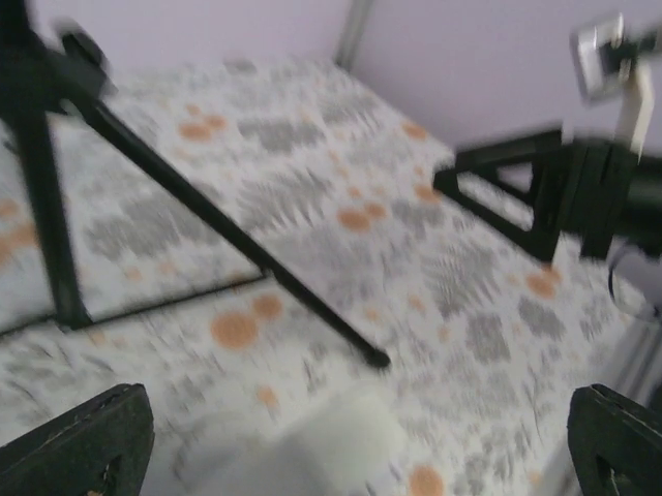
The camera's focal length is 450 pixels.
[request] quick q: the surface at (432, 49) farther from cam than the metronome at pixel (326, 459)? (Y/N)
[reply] Y.
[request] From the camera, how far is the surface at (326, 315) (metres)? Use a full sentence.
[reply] The distance from the camera to the surface at (326, 315) is 0.346 m.
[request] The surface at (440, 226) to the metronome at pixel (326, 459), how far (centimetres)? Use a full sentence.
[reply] In the real scene, the surface at (440, 226) and the metronome at pixel (326, 459) are separated by 34.5 cm, point to point.
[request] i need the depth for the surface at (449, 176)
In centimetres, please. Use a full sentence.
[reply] From the viewpoint of this photo, the surface at (449, 176) is 24.9 cm away.
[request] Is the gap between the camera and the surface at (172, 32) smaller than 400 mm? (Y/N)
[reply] N.
